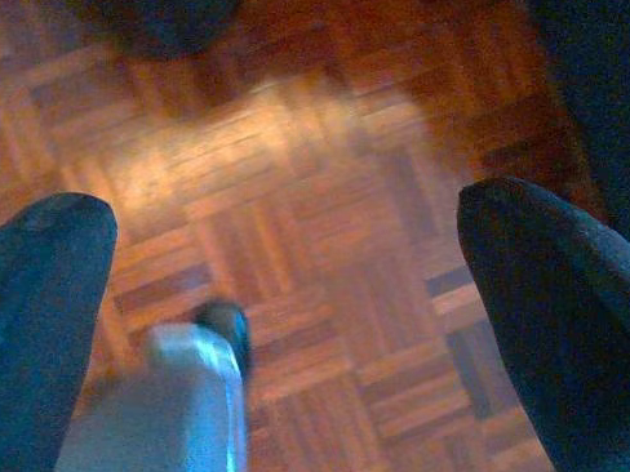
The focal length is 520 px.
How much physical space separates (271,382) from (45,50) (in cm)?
50.2

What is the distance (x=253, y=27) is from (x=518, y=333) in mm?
633

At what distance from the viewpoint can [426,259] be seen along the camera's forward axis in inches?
26.27

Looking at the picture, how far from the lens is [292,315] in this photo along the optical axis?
0.662m

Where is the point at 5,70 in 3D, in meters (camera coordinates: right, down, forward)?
(-0.385, -0.207, 0.633)

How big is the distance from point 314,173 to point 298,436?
0.338m

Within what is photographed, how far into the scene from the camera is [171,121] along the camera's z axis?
64.6cm

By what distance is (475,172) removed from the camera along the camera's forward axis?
0.671 meters

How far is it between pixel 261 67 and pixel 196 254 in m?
0.247

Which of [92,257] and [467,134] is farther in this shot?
[467,134]

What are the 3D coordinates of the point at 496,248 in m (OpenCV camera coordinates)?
(0.031, 0.002, 0.092)

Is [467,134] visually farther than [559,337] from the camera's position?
Yes

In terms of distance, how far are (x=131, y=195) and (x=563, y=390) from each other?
25.23 inches

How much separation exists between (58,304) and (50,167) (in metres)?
0.656

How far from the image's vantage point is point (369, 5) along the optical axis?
0.655 m

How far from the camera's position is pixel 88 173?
0.648 meters

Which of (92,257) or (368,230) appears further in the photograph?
(368,230)

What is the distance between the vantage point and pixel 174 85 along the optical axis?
2.115ft

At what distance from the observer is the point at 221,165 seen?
65.3cm

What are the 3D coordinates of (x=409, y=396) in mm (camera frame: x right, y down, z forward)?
(120, 205, 671)

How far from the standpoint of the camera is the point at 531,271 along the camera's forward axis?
0.264 feet
